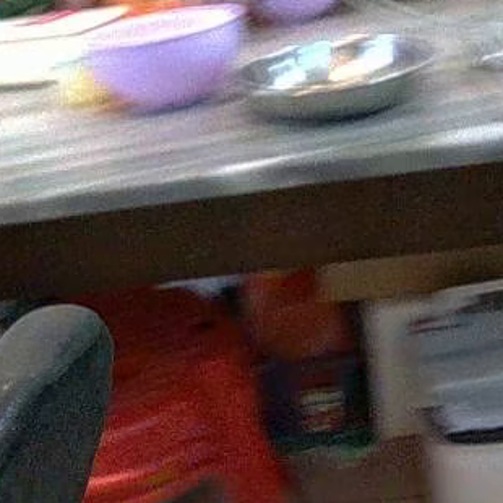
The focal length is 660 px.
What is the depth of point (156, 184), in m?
0.42
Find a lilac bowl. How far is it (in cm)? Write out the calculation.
Position in the image: (163, 60)
Endpoints: (93, 73), (238, 46)
Span in the image = √((238 - 93)² + (73 - 46)²) = 147 px
Actual span ≈ 12.6 cm
Depth = focal length · actual span / span in the image = 660 · 12.6 / 147 = 56.6 cm
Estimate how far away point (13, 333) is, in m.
0.09
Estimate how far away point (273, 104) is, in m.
0.48
